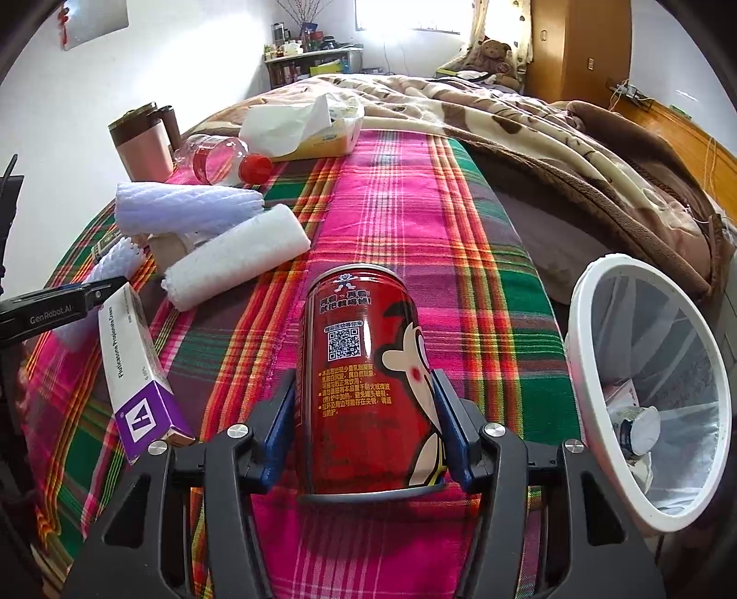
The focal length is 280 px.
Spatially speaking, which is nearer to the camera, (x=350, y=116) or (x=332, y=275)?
(x=332, y=275)

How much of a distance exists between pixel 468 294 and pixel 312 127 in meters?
0.21

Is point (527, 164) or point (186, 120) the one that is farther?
point (186, 120)

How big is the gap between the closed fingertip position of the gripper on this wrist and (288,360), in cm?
4.0

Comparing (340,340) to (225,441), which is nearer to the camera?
(225,441)

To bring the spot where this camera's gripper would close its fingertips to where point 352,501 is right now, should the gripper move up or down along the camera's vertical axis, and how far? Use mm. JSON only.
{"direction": "down", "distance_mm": 18}

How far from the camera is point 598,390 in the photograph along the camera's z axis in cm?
10.9

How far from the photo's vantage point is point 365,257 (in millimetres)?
182

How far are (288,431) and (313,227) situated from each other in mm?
154

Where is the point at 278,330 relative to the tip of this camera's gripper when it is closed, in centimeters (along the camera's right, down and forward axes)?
(-4.6, -2.3, 2.2)

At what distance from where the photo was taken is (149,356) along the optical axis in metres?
0.12

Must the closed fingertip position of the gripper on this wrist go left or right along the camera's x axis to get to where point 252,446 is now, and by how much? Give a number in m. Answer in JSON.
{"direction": "left", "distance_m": 0.033}

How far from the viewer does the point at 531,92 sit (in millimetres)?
1464

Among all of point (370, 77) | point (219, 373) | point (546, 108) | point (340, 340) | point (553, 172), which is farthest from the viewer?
point (370, 77)

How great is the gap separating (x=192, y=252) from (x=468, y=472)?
0.617 ft

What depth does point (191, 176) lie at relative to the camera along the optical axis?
285 millimetres

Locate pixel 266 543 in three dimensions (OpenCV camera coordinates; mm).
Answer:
(-39, 97, 81)

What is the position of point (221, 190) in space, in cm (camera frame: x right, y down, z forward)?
(-9.5, -7.8, 16.5)

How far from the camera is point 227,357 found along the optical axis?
0.14m

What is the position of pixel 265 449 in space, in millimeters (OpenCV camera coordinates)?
(-28, 41, 72)

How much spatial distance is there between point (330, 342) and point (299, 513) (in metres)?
0.07

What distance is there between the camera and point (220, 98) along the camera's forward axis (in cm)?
129.6

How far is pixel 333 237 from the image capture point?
196 millimetres

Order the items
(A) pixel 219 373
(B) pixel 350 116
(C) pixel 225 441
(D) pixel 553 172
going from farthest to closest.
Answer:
(D) pixel 553 172, (B) pixel 350 116, (A) pixel 219 373, (C) pixel 225 441

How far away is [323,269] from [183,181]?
29.0 centimetres

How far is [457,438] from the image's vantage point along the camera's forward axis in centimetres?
7.5

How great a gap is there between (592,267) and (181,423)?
288 mm
